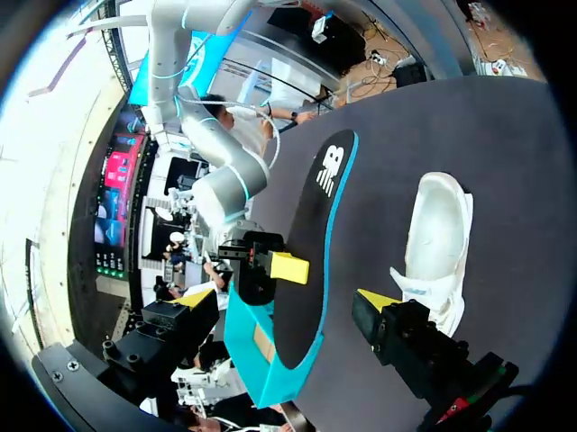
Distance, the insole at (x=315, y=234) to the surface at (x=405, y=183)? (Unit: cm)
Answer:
26.4 cm
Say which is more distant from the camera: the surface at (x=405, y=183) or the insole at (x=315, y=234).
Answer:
the surface at (x=405, y=183)
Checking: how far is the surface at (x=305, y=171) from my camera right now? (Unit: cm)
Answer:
61.3 cm
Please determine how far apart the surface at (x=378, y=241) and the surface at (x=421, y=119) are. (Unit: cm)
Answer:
28.0 cm
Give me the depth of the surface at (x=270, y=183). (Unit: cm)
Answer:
83.1 cm
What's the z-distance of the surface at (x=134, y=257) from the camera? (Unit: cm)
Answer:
516.1 cm
